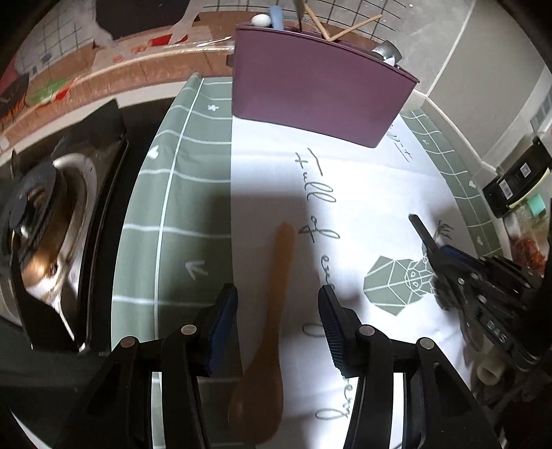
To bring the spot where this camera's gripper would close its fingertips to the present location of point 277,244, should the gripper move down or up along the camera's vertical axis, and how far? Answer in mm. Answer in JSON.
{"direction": "up", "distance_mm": 27}

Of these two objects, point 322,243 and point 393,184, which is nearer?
point 322,243

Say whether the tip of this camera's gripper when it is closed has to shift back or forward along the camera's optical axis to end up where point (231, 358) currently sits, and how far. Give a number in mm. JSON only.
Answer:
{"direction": "back", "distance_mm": 25}

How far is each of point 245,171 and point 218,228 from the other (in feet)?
0.189

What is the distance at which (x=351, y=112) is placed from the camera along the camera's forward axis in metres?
0.186

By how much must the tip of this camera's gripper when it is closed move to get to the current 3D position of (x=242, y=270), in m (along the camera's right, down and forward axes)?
(-0.022, -0.011, 0.003)

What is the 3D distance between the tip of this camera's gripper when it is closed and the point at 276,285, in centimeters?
0.2

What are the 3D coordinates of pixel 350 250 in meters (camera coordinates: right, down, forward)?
(0.056, 0.014, 0.154)

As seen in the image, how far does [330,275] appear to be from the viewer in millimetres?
142

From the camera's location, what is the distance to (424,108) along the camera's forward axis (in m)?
0.309

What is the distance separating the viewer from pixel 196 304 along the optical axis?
0.114m

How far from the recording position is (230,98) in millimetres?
225

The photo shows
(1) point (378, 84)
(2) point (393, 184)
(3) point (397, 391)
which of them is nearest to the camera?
(3) point (397, 391)

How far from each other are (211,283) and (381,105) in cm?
22.6

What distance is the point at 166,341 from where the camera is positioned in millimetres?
66

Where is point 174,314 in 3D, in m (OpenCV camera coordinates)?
(-0.059, 0.047, 0.106)

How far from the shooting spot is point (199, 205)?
0.144 m

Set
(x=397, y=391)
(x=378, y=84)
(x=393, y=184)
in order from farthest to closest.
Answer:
(x=393, y=184), (x=378, y=84), (x=397, y=391)

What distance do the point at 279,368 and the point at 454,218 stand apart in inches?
10.47

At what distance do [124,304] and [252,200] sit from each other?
0.115 m

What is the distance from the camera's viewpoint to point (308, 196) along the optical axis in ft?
0.556

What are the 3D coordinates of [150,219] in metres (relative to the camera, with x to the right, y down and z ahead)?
(-0.083, -0.009, 0.123)

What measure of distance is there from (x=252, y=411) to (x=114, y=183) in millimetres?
197

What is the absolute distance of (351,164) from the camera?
0.659 feet

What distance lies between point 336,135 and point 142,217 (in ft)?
0.684

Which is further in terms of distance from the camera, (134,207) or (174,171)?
(174,171)

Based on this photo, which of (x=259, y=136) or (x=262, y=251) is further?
(x=259, y=136)
